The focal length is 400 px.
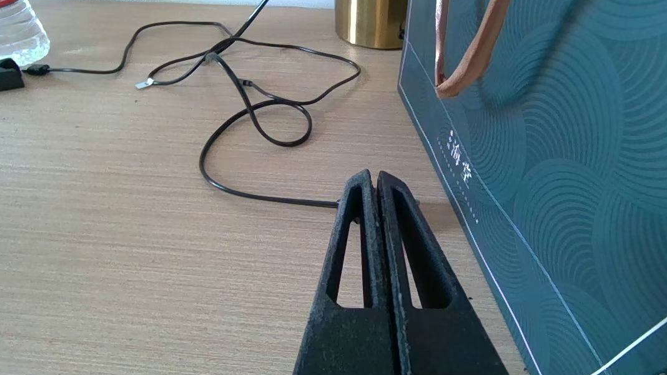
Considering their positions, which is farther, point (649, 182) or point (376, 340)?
point (649, 182)

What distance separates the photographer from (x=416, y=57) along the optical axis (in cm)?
31.1

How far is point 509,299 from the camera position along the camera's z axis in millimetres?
213

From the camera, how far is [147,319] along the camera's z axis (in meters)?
0.227

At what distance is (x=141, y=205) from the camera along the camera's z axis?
0.292m

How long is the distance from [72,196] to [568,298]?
0.326m

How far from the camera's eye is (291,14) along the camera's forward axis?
0.527 metres

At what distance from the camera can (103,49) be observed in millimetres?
471

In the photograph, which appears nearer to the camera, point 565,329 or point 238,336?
point 565,329

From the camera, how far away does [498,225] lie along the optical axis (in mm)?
215

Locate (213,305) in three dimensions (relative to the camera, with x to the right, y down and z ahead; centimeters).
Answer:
(-6.9, 6.8, 23.2)

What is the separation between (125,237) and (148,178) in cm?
5.8

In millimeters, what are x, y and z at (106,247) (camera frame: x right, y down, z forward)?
(-150, 39, 266)

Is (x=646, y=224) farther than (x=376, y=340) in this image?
Yes

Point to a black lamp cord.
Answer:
(251,105)

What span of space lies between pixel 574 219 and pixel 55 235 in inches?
12.16

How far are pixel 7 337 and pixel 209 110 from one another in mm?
228

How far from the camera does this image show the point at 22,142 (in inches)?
13.84
